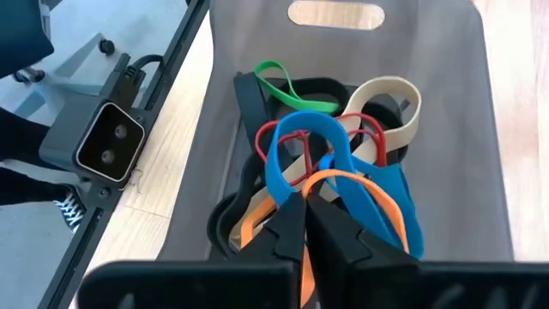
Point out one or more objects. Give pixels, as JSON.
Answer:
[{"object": "orange rubber band", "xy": [389, 206]}]

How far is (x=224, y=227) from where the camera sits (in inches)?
5.91

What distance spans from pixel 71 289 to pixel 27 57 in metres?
0.809

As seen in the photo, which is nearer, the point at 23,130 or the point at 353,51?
the point at 353,51

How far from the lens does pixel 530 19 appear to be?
0.233m

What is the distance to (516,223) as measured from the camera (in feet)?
0.580

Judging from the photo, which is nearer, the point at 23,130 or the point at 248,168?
the point at 248,168

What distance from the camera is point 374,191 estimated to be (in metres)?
0.118

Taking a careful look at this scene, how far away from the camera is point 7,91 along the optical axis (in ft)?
3.614

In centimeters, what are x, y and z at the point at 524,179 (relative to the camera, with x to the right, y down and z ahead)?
(16.8, 1.6, 18.7)

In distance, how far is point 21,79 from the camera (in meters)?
1.105

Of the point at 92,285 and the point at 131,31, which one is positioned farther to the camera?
the point at 131,31

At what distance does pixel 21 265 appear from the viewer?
972mm

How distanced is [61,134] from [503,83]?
306mm

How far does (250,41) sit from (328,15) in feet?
0.307

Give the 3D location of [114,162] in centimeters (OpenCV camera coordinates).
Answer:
(-10.5, 0.4, 18.0)

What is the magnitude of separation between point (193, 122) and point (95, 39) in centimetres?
138.9

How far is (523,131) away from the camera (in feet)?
0.652
